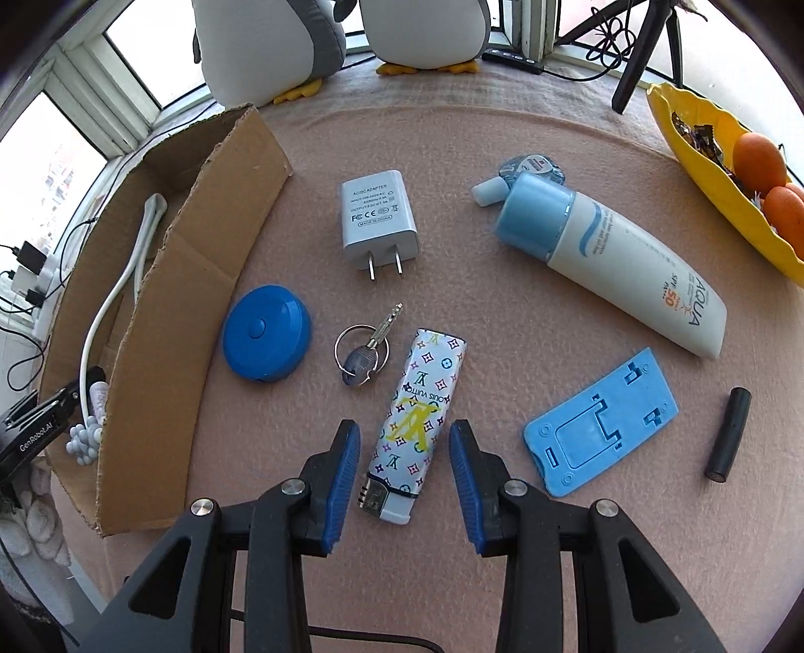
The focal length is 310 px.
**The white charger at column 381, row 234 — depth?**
Around 0.132 m.

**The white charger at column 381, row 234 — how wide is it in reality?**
Around 0.033 m.

